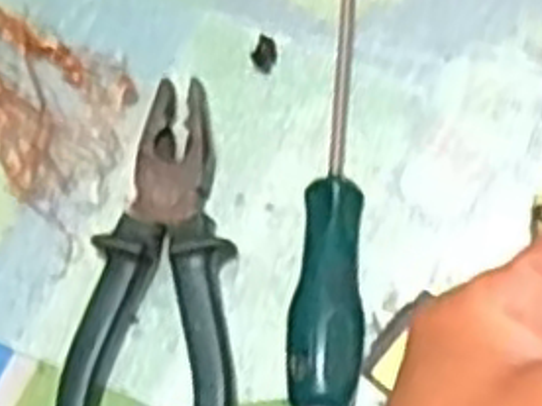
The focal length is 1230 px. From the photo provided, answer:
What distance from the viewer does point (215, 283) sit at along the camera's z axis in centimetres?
49.4

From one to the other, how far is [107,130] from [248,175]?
6.5 centimetres

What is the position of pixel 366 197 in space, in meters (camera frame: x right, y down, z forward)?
(0.039, -0.003, 0.506)

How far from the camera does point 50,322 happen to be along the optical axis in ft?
1.681

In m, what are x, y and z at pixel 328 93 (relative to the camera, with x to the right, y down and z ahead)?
(0.025, -0.047, 0.525)

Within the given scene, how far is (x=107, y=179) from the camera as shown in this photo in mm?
525

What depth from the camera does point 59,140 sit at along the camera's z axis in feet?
1.749

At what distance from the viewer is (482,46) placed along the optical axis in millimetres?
519

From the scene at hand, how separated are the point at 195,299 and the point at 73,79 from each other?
121mm

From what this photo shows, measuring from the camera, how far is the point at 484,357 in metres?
0.241

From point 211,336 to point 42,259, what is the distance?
87 millimetres

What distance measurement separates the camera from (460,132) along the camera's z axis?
0.509m

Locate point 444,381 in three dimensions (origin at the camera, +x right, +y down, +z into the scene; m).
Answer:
(0.034, 0.035, 0.243)

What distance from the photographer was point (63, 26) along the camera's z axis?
55.6 cm

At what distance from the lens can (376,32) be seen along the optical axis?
1.732 feet
